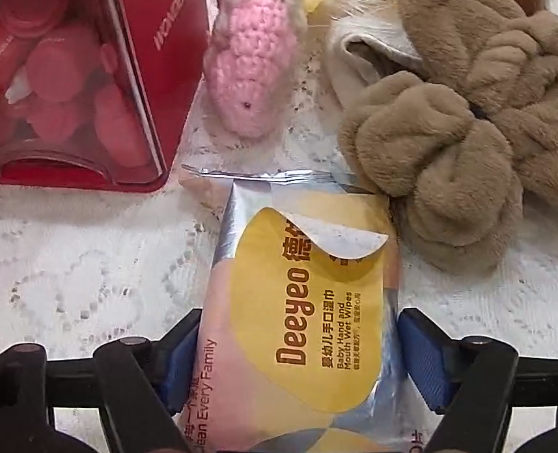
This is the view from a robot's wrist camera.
**Please give distance of the spot at pixel (473, 140) from the spot at pixel (375, 109). (Unit: mm)**
36

**Please determine whether the spot at pixel (415, 288) is closer to the camera than the spot at pixel (473, 140).**
No.

**how much farther is the spot at pixel (554, 196) compared to the spot at pixel (150, 428)
(Unit: mm)**
92

**Which is at less depth: the spot at pixel (375, 109) or the spot at pixel (6, 251)?**
spot at pixel (375, 109)

**For this image, is the spot at pixel (420, 247) less than 90 mm away from the camera?**
No.

